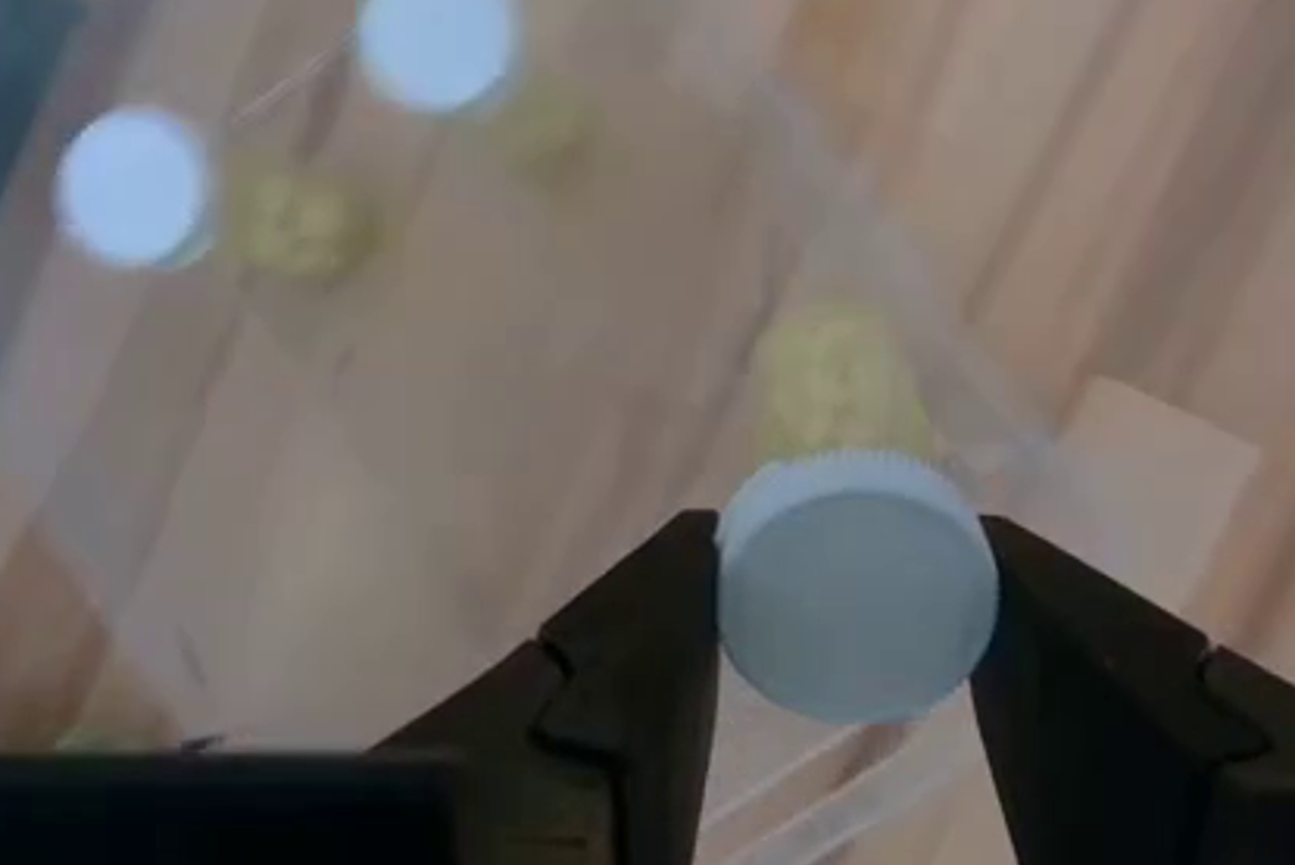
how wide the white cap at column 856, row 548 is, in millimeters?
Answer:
Close to 25mm.
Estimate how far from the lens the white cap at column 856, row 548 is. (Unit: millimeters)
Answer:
Close to 91mm.
